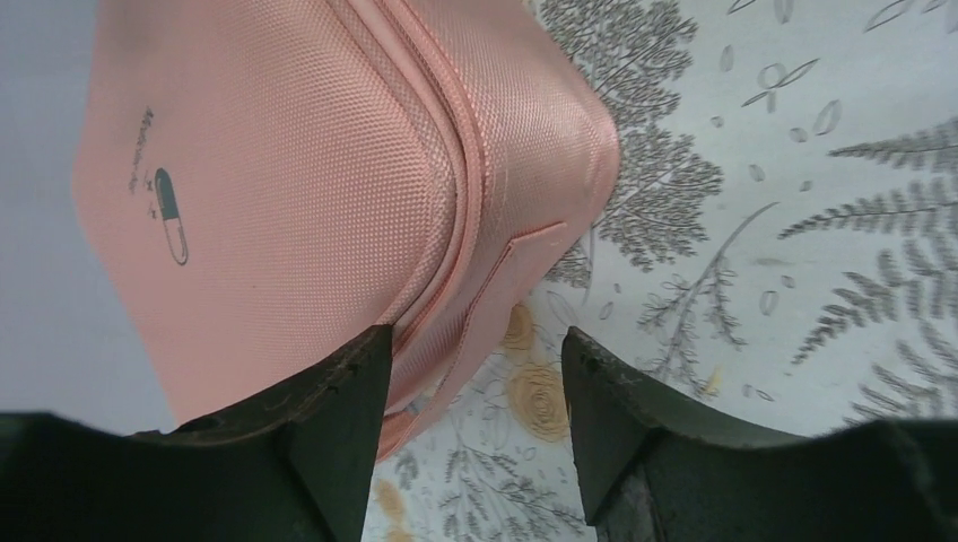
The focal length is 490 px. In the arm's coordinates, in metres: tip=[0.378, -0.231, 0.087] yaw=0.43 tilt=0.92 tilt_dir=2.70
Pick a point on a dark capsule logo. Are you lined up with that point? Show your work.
Dark capsule logo: pixel (160, 180)
Where the gripper would land if lowered vertically: (589, 291)
Error right in the image ≈ -0.150 m
Error up in the image ≈ 0.046 m
Image right, in the arm's axes = (cos(yaw), sin(yaw)) = (cos(0.43), sin(0.43)) = (0.909, 0.417)
Image up, in the arm's axes = (-sin(yaw), cos(yaw)) = (-0.417, 0.909)
Move = error right × image right + error up × image up = -0.150 × (0.909, 0.417) + 0.046 × (-0.417, 0.909) = (-0.156, -0.021) m
Target = tip + move = (0.378, -0.231) + (-0.156, -0.021) = (0.222, -0.252) m
Length of the move = √((-0.156)² + (-0.021)²) = 0.157 m
Lined up (within 0.02 m)? 0.157 ≥ 0.02, so no
